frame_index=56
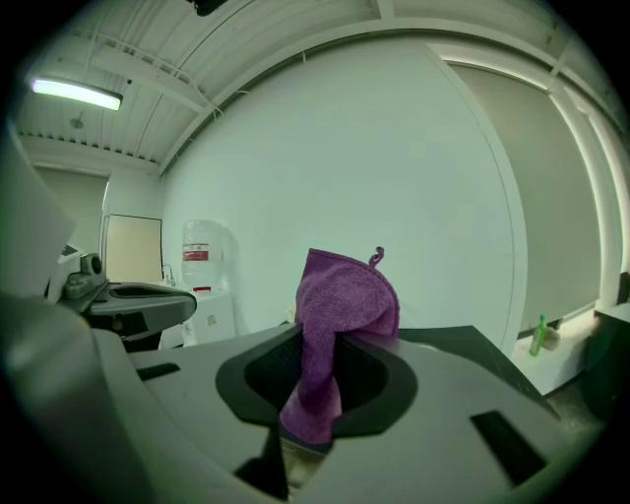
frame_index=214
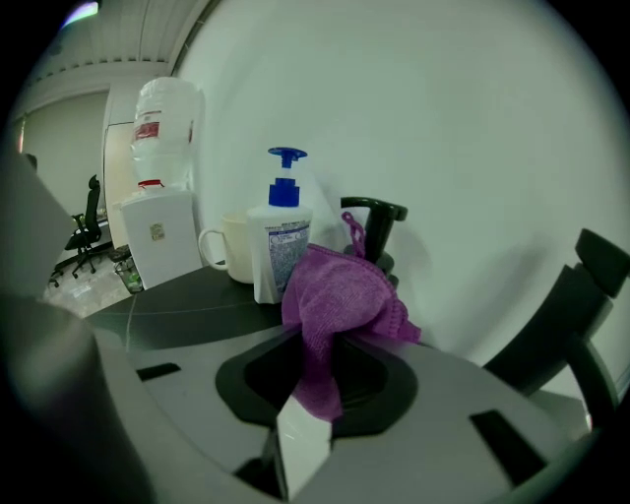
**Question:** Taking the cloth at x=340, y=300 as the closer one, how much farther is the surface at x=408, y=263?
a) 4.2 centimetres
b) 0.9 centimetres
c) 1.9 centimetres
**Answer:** a

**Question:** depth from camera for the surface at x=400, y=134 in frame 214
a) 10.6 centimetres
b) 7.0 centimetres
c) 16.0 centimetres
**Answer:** a

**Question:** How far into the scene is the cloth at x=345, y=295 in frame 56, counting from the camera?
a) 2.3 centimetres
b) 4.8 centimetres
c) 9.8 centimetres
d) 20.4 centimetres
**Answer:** c

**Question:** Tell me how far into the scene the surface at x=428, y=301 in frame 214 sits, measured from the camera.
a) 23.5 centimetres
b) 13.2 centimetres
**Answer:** b

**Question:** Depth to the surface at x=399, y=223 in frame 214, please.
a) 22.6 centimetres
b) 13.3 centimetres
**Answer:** b

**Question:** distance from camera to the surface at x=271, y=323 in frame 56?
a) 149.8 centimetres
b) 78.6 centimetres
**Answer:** b

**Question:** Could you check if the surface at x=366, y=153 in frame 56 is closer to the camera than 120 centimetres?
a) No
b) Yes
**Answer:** b

